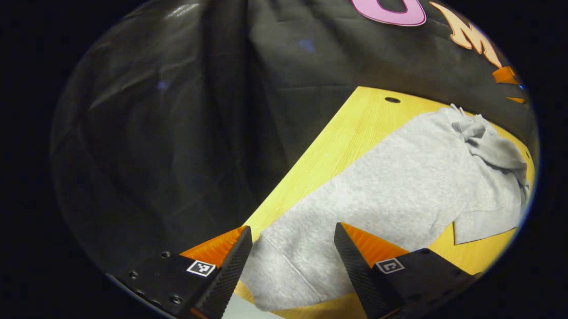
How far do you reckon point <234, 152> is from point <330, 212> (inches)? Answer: 15 inches.
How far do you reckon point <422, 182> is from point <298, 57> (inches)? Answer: 24 inches.
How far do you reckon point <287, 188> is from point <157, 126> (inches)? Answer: 12 inches.
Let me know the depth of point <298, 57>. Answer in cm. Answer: 51 centimeters.
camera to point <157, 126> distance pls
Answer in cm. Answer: 27 centimeters.
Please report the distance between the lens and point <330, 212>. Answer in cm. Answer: 17 centimeters.
